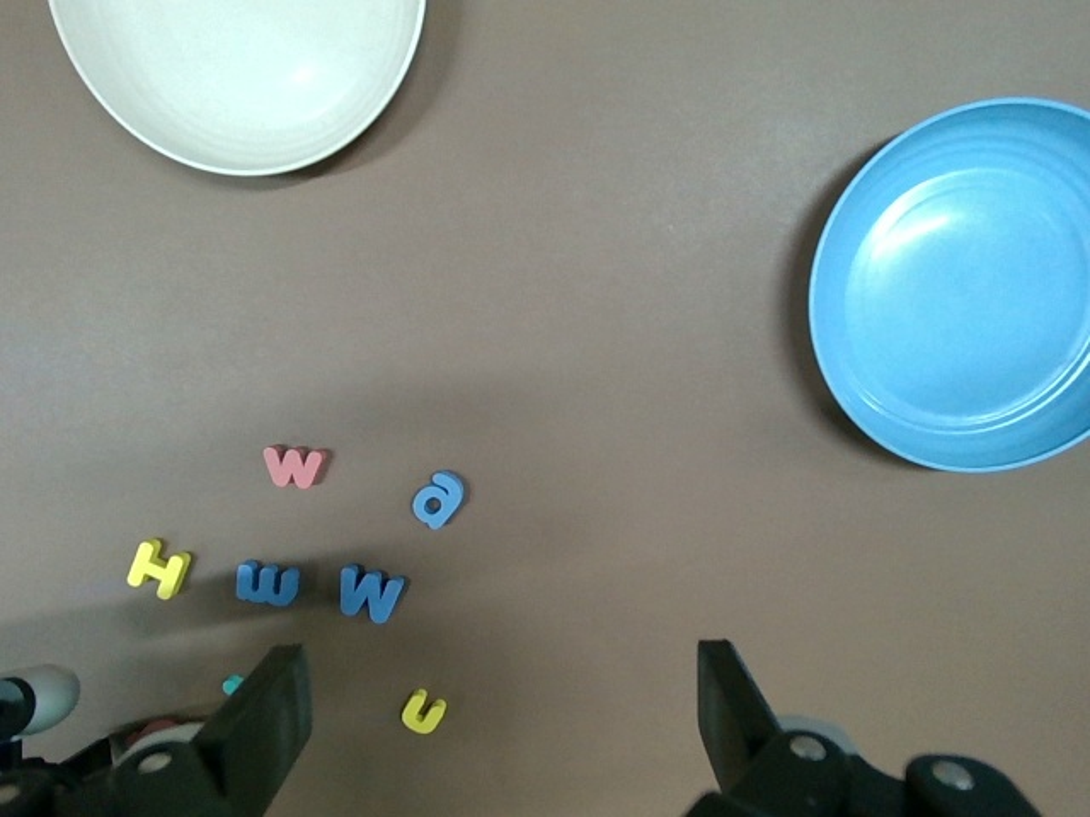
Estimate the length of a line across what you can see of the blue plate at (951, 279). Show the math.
Real size ≈ 19.1 cm
Edges: (949, 111), (949, 468)
Size in the image = 468 - 111 = 357 px
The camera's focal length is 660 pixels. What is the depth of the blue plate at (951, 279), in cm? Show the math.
Distance from the camera = focal length × real size / size in the image = 660 × 19.1 / 357 = 35.3 cm
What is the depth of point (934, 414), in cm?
37.9
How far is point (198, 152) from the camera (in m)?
0.358
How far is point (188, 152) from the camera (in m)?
0.356
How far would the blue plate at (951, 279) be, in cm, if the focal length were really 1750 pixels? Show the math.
Distance from the camera = focal length × real size / size in the image = 1750 × 19.1 / 357 = 93.6 cm
